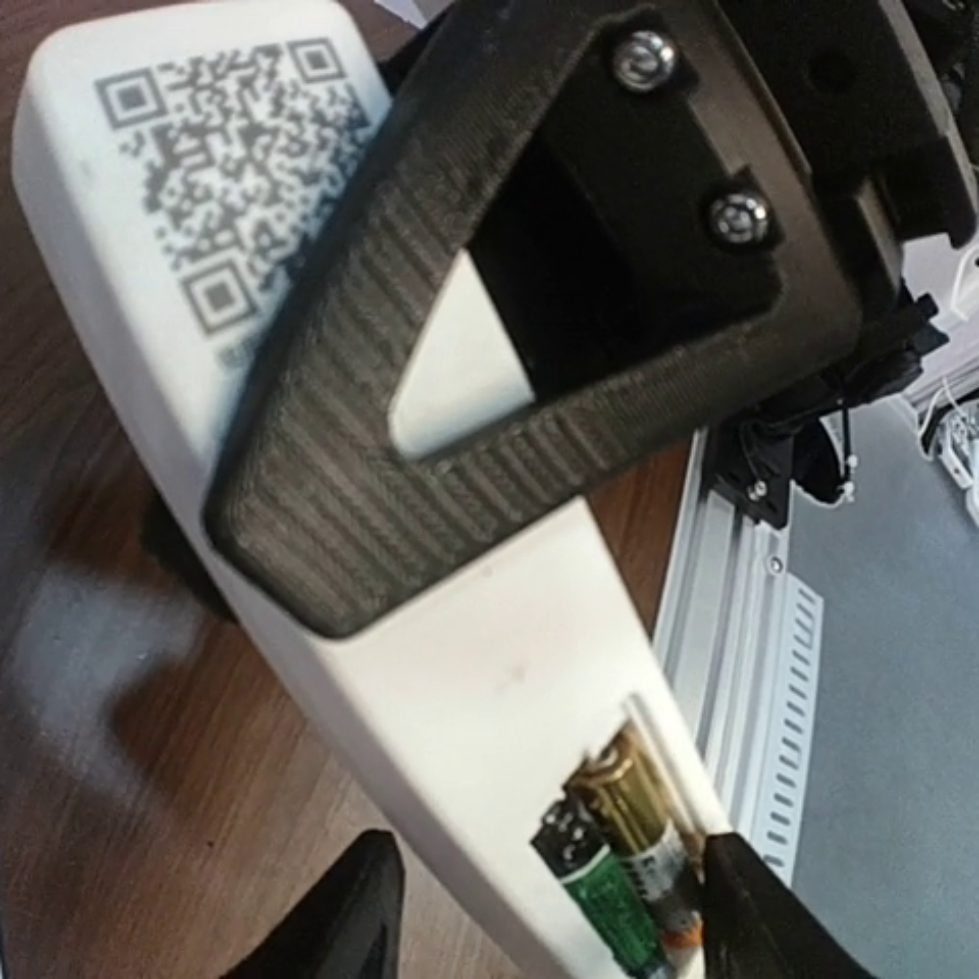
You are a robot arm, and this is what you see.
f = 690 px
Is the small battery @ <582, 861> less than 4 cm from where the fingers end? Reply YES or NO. YES
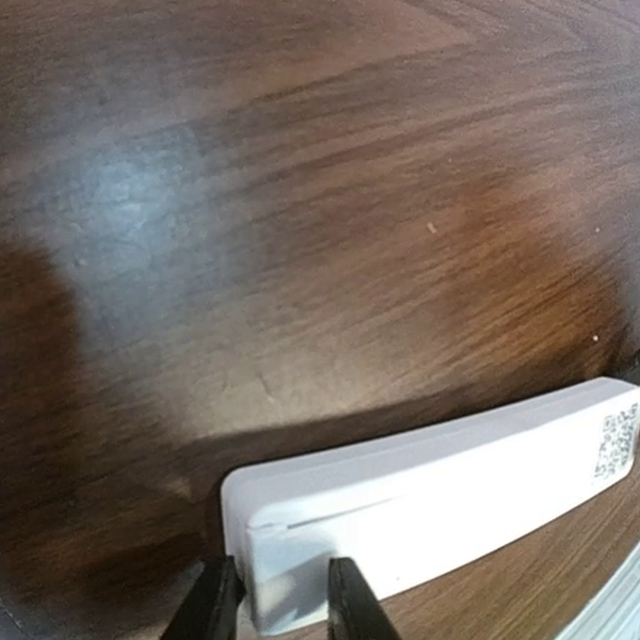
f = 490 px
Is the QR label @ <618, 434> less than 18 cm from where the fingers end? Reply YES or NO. YES
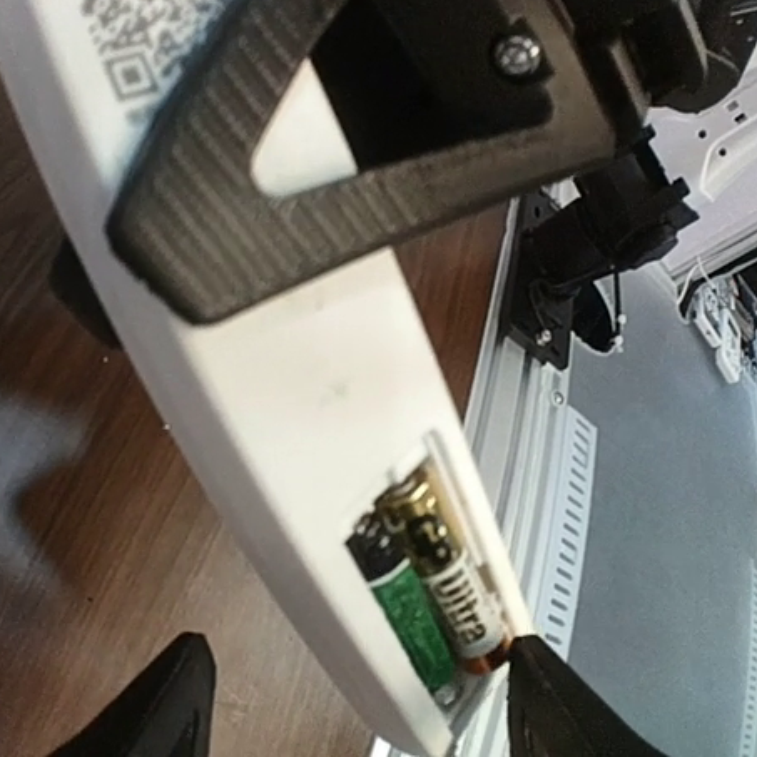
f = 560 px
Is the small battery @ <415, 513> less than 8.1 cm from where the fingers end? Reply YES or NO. YES
